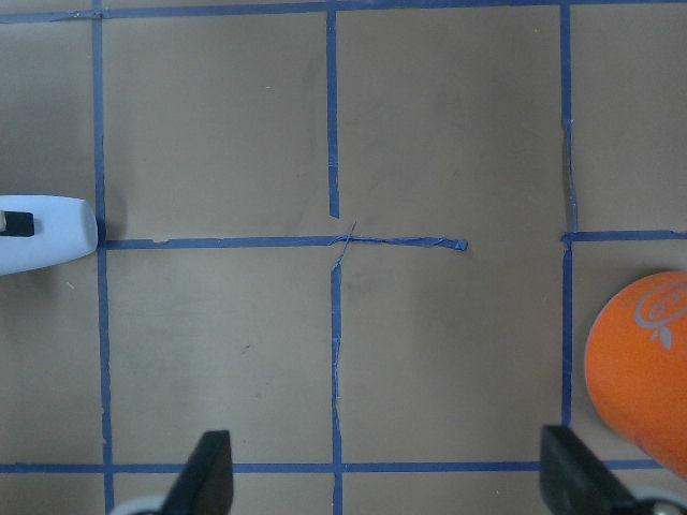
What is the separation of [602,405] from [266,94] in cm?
45.0

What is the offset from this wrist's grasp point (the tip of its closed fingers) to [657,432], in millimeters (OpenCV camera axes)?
(231, 77, 225)

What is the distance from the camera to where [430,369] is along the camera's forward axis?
51.7cm

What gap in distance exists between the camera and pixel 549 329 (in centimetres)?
51.2

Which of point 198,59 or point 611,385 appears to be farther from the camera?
point 198,59

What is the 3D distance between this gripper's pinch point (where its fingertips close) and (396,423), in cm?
37.9

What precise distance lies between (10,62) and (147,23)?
0.151m

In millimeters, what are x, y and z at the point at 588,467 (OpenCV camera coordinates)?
(58, 50, 119)

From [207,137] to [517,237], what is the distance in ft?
1.097

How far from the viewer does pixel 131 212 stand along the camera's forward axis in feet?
1.704

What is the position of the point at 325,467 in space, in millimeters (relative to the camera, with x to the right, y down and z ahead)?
(-20, 219, 523)

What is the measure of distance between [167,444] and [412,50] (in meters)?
0.482

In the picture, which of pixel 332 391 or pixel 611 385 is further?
pixel 332 391

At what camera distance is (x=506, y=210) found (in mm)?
508

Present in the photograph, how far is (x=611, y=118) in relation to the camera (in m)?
0.502

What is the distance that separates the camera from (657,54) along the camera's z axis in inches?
19.61

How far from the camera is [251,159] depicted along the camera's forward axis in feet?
1.685

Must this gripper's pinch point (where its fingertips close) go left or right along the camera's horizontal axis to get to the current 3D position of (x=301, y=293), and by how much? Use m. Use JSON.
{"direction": "left", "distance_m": 0.058}

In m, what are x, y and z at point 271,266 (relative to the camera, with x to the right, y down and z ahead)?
(-0.076, 0.008, 0.517)

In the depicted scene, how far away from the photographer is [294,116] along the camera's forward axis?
511mm

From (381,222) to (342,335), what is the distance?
0.123 meters

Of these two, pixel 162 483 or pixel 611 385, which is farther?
pixel 162 483

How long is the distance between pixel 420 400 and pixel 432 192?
0.216 m

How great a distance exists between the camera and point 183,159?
516mm

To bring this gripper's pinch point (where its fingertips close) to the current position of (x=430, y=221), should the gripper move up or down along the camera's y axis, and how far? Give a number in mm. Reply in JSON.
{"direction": "up", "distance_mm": 96}
